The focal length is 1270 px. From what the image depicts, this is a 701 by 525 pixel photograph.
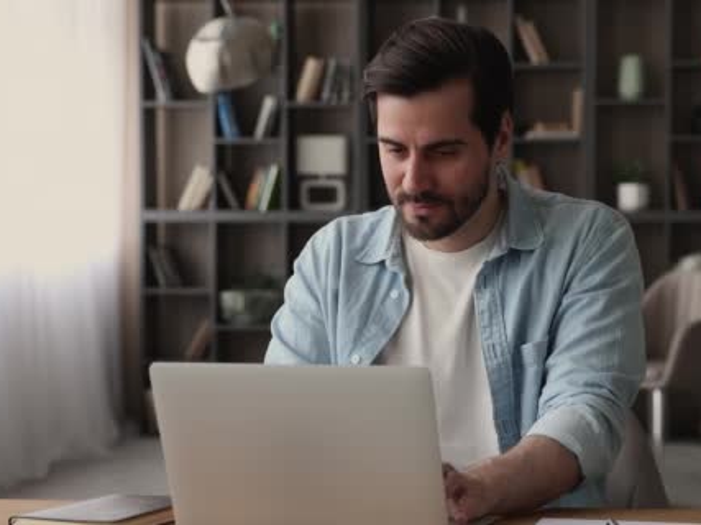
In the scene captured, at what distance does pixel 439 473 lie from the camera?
4.06 feet

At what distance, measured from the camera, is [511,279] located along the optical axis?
1868 mm

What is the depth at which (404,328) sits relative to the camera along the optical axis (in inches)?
75.7

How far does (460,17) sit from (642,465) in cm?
462

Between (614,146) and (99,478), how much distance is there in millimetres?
2879

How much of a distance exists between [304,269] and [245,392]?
75 cm

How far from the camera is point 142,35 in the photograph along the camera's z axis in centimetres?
617

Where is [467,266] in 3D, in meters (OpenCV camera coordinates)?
(0.18, 0.01, 1.93)

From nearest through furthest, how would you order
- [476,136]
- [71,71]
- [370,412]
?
[370,412]
[476,136]
[71,71]

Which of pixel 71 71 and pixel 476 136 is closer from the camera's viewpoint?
pixel 476 136

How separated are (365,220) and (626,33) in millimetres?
4399

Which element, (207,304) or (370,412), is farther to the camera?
(207,304)

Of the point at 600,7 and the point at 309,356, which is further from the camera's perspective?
the point at 600,7

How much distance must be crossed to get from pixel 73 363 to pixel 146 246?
92 centimetres

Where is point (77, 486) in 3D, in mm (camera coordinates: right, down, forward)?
(-1042, 857, 4894)

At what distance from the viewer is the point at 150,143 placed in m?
6.33

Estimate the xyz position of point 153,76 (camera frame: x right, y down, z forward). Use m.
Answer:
(-0.96, -0.91, 6.24)

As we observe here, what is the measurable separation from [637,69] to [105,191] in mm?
2555

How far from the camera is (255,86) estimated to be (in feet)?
21.0

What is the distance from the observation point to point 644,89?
610 centimetres

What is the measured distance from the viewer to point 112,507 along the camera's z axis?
1.51 meters

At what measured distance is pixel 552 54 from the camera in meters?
6.13

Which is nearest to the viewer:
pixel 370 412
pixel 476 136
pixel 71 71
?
pixel 370 412
